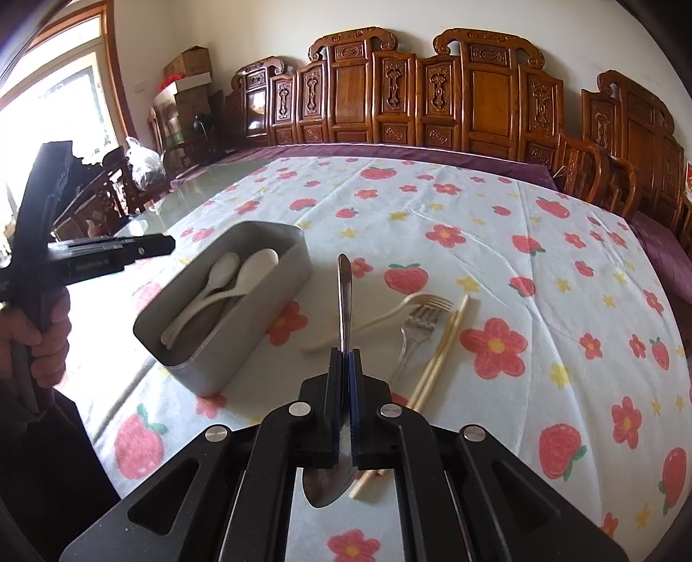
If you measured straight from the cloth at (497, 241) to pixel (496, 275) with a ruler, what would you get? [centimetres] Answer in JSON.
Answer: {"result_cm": 7.4}
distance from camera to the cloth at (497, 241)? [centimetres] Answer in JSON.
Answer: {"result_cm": 32.1}
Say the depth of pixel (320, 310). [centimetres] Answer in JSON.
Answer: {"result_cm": 27.3}
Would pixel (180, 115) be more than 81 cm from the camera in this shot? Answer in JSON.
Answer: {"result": true}
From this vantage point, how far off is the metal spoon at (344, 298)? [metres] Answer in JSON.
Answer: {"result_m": 0.146}
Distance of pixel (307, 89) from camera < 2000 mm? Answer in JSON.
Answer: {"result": true}
